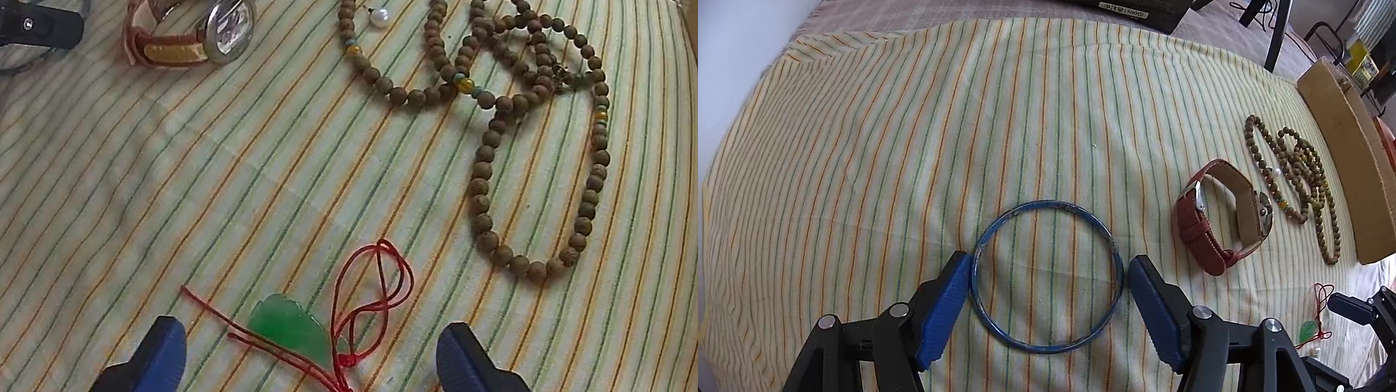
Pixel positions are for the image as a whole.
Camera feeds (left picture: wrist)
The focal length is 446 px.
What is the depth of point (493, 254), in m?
0.132
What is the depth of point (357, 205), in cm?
14.4
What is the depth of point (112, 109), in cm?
17.0
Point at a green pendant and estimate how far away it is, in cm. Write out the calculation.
Position in the image: (288, 329)
Opposite edges: (256, 306), (330, 345)
Size in the image = √((330 − 256)² + (345 − 306)²) = 84 px
True size ≈ 2.5 cm
Distance = focal length × true size ÷ size in the image = 446 × 2.5 ÷ 84 = 13.3 cm
